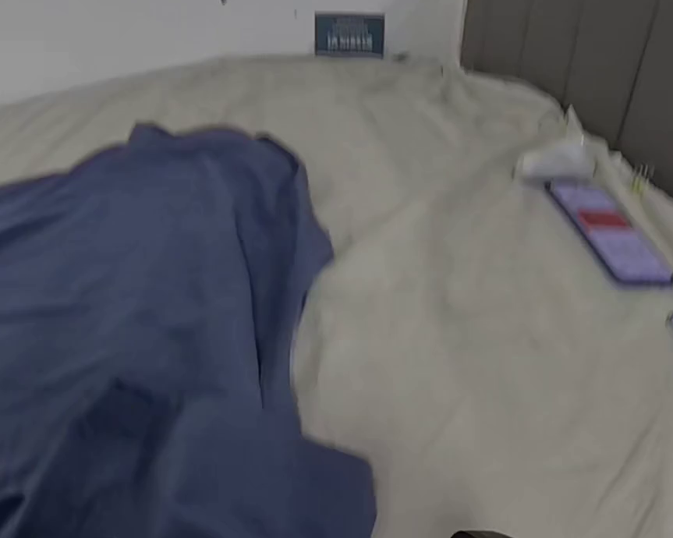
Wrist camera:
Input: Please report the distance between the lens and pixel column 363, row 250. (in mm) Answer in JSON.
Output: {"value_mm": 348}
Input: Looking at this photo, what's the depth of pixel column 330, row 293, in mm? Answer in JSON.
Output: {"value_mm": 309}
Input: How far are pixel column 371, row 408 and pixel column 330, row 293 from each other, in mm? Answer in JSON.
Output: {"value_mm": 97}
